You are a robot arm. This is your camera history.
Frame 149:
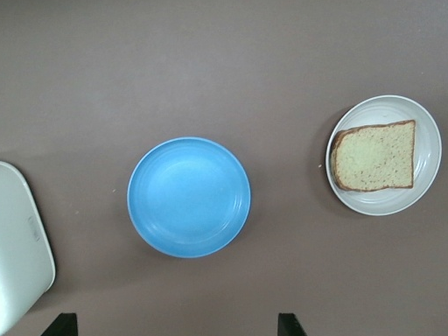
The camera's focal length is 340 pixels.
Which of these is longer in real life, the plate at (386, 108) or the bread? the plate
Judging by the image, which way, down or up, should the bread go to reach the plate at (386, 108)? up
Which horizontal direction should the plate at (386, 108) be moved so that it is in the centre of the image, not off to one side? left
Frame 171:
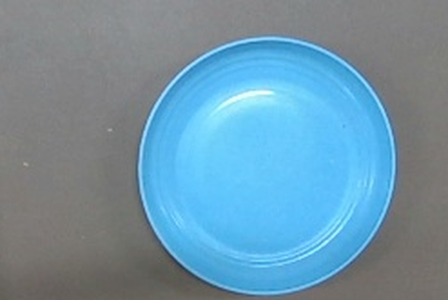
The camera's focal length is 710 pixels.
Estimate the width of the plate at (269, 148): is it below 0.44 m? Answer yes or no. yes
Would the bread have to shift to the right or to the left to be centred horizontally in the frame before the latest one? left
